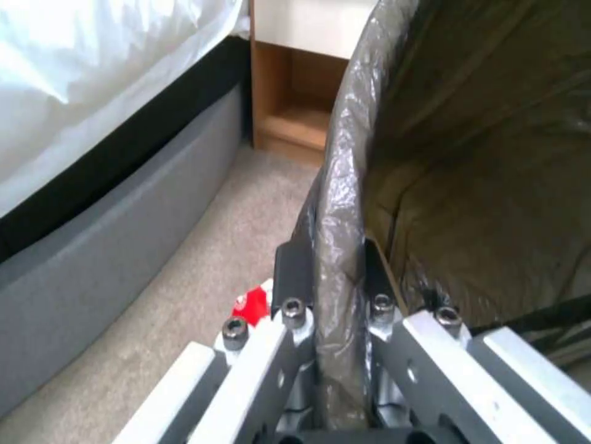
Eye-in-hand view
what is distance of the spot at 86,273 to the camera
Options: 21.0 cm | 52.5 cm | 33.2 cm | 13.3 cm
52.5 cm
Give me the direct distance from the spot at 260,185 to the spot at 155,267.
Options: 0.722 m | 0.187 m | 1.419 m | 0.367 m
0.367 m
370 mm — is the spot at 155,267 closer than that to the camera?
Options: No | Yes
No
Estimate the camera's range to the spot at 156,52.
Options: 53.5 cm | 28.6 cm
53.5 cm
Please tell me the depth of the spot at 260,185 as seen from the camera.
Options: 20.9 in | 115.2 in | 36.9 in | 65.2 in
36.9 in
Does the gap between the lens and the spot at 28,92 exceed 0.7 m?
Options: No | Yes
No
